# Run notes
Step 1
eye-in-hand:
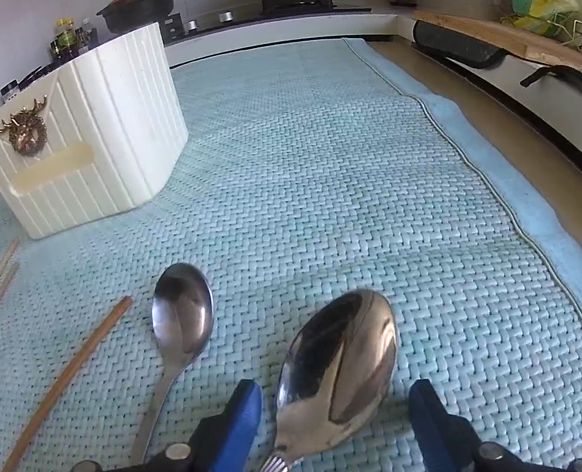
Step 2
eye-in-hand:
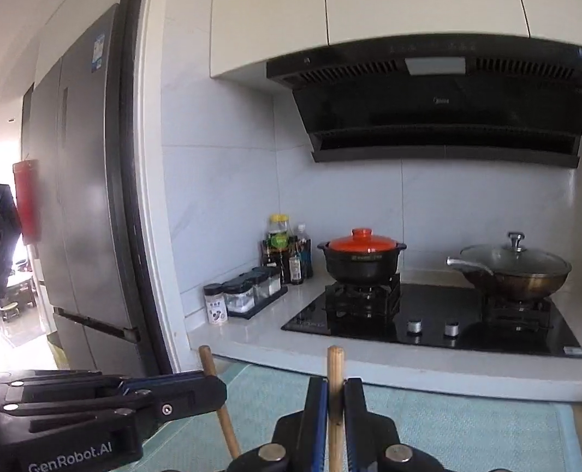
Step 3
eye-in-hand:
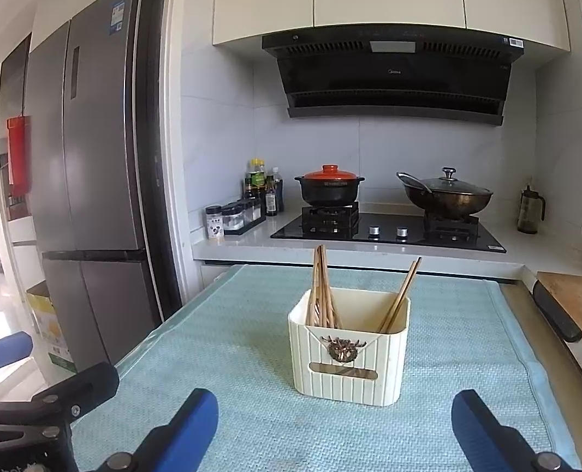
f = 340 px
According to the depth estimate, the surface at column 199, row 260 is one hundred twelve centimetres from the camera.
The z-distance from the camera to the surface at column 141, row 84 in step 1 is twenty-one centimetres.
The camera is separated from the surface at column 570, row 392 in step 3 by thirty-seven centimetres.
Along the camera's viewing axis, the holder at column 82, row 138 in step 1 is nineteen centimetres out.
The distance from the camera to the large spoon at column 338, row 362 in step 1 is ten centimetres.
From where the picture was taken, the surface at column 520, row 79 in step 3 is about one hundred ten centimetres away.
